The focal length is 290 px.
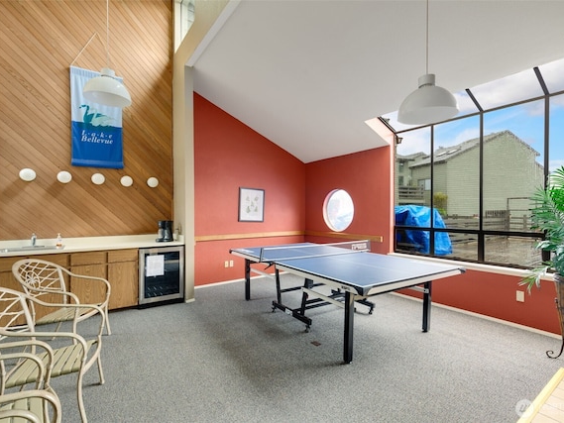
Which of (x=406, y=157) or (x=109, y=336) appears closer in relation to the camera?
(x=109, y=336)

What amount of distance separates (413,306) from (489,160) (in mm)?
2222

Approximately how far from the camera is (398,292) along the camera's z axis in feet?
15.4

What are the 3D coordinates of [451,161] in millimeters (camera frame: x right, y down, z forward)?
(2478, -725, 4221)

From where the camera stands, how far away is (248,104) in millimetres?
5040

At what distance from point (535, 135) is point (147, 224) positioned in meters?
5.38

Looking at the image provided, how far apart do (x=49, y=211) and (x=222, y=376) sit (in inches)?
131

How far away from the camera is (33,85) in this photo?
390 cm

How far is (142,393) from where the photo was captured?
7.35ft

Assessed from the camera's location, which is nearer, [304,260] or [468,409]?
[468,409]

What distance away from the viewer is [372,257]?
11.8 ft

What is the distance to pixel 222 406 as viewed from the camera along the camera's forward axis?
82.2 inches

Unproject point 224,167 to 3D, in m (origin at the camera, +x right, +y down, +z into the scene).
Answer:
(-1.06, -0.81, 5.46)

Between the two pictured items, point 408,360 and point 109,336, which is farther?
point 109,336

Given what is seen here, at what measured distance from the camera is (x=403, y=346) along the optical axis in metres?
2.94

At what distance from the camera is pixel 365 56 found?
3337 mm

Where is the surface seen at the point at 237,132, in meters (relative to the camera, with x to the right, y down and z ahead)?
(-0.85, -1.52, 5.63)

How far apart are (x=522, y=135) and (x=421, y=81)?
2.27m

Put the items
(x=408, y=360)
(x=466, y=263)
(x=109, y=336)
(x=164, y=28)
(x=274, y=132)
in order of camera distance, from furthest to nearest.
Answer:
(x=274, y=132) > (x=164, y=28) > (x=466, y=263) > (x=109, y=336) > (x=408, y=360)

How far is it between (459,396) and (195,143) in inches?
192

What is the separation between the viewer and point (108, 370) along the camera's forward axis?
2.55 metres

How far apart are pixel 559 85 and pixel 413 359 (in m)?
3.37

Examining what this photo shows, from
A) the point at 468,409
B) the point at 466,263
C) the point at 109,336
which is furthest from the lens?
the point at 466,263
